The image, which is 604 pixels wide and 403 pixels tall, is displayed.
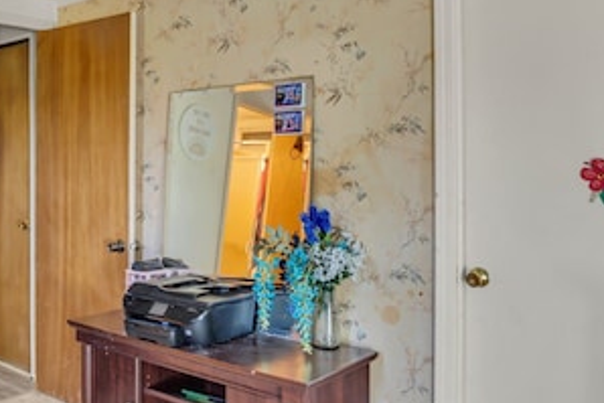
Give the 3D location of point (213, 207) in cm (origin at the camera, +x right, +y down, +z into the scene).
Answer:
(-41, 3, 285)

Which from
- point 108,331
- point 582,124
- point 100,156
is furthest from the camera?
point 100,156

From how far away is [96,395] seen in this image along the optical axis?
2652mm

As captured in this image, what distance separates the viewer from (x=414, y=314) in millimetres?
2428

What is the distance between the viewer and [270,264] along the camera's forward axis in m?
2.57

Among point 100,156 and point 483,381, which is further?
point 100,156

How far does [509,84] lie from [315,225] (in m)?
0.80

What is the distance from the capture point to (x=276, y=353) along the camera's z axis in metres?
2.39

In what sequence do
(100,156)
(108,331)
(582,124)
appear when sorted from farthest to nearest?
(100,156), (108,331), (582,124)

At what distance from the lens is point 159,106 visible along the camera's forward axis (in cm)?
303

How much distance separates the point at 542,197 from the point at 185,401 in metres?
1.43

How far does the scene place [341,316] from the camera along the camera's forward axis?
2574mm

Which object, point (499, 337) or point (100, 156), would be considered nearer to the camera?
point (499, 337)

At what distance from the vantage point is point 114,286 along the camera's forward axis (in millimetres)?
3158

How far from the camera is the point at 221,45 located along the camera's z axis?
282 centimetres

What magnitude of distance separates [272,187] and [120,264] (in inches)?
38.9

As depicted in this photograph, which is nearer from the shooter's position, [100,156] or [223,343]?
[223,343]

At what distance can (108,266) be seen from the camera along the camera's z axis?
3174 mm

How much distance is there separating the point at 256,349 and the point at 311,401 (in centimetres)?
37

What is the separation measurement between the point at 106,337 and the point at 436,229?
1.36 meters

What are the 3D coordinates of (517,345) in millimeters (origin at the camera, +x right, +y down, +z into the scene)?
(676, 466, 2310)

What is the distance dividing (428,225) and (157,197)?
1334mm

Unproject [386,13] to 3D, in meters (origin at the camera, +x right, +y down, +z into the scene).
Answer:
(0.29, -0.70, 2.43)
